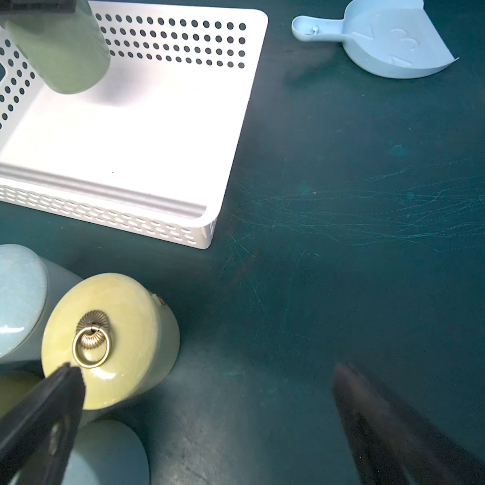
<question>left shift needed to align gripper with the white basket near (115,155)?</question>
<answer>Yes</answer>
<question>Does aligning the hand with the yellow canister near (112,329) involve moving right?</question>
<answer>No</answer>
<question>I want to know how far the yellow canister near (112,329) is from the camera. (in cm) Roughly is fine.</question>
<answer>18</answer>
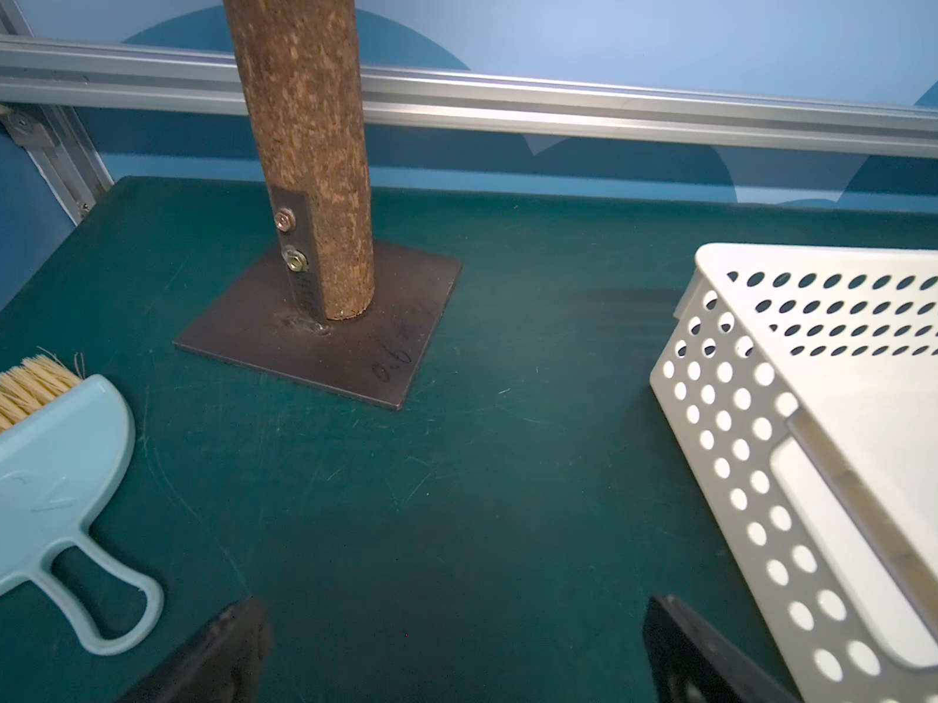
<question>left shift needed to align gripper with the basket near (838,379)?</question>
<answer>No</answer>
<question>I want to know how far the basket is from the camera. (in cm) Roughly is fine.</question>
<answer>25</answer>
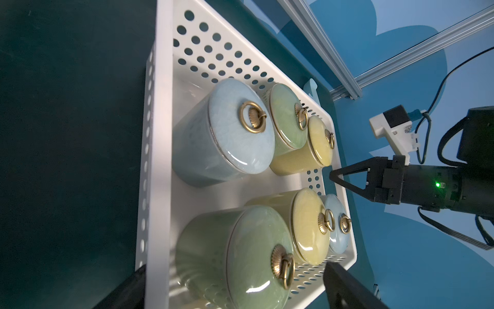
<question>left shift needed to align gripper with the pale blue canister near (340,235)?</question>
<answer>No</answer>
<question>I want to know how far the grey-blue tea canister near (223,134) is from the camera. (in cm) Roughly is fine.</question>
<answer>12</answer>
